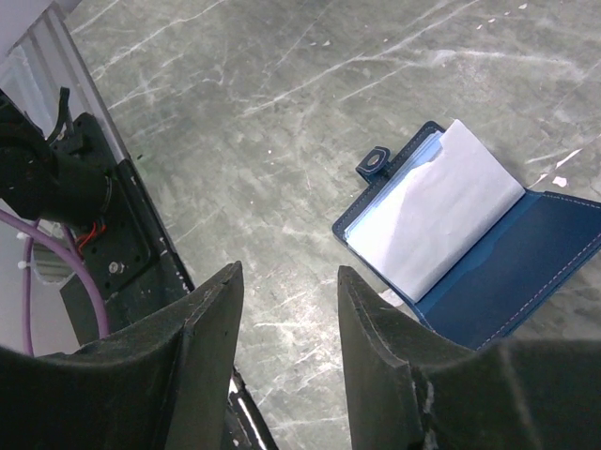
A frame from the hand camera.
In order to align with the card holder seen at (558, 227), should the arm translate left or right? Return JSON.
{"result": "right"}
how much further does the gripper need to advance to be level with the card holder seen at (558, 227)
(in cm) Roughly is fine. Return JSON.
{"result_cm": 6}
